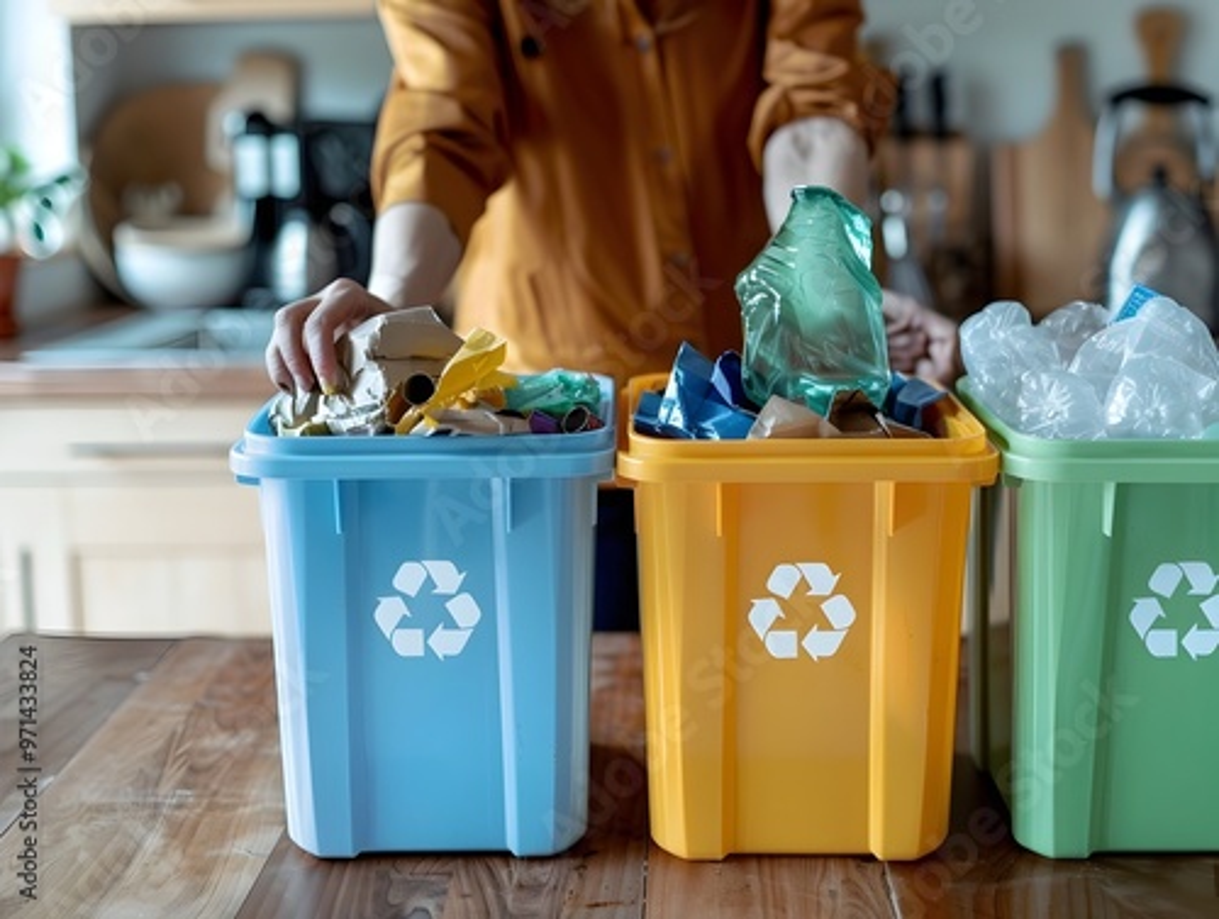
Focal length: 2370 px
### What is the true 3D distance from the white bowl located at <184, 262> to the plastic wrapper located at <815, 308>? Roughly is fine. Use a full sentence.
Measured point to point, the white bowl located at <184, 262> and the plastic wrapper located at <815, 308> are 208 centimeters apart.

### Given 300 centimeters, is the bin rim located at <425, 454> nearer the camera than that?
yes

### the depth at the yellow recycling bin located at <803, 635>? Roughly is fine. Use a full sentence.
From where the picture was taken, the yellow recycling bin located at <803, 635> is about 174 centimeters away.

### The plastic wrapper located at <815, 308>: more than 110 centimeters from the lens or not?
yes

### Depth of the white bowl from the viewer? Roughly is fine. Use a full sentence.
From the look of it, the white bowl is 369 centimeters from the camera.

### distance camera pixel <335, 569>
Roughly is fine. Use a full sentence.
The camera's distance to pixel <335, 569> comes out to 175 centimeters.

### Is pixel <305, 688> nearer to the camera than the kitchen sink, or the other way round? Use a full sentence.
In the comparison between the kitchen sink and pixel <305, 688>, the closer to the camera is pixel <305, 688>.

### What's the 3D distance the kitchen sink located at <167, 340> to the yellow plastic piece located at <464, 376>? Roughly is fine. Use a full sentence.
The segment joining the kitchen sink located at <167, 340> and the yellow plastic piece located at <464, 376> has a length of 181 centimeters.

